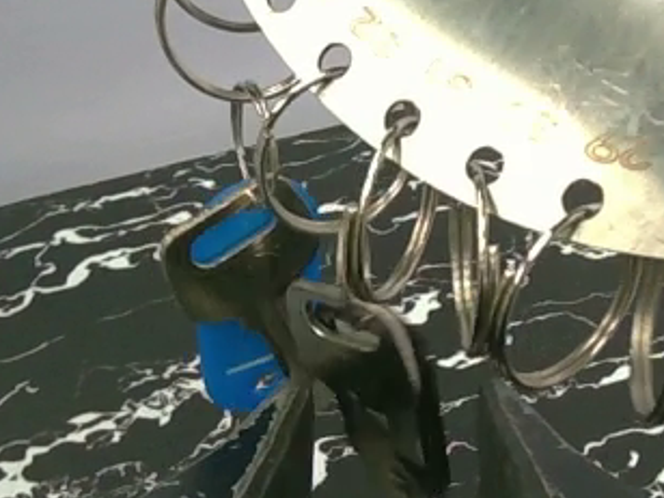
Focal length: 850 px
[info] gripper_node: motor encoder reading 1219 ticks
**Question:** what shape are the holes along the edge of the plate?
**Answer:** small and round

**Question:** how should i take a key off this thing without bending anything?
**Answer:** hold the split ring steady and slide the key around the coil gently instead of pulling on it.

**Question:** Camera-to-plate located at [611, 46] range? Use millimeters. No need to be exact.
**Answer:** Depth: 87 millimetres.

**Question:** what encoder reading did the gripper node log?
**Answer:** 1219 ticks

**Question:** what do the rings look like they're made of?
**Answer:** metal

